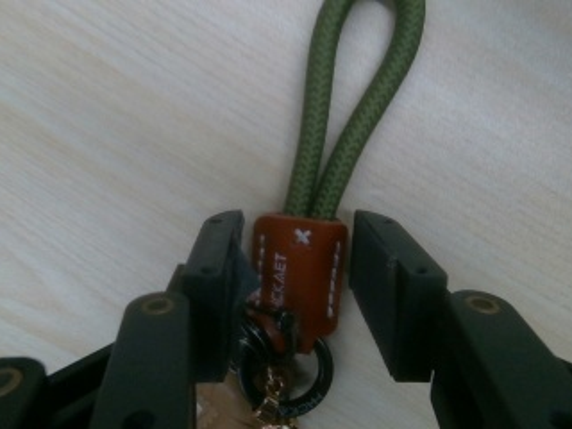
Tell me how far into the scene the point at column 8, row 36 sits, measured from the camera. It's 113 mm away.
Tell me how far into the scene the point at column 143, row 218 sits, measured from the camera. It's 121 mm away.
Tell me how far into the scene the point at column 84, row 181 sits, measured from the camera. It's 119 mm away.
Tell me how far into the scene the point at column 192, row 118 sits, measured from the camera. It's 117 mm away.
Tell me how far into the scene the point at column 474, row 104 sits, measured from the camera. It's 119 mm away.
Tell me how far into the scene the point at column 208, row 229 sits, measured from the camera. It's 89 mm away.
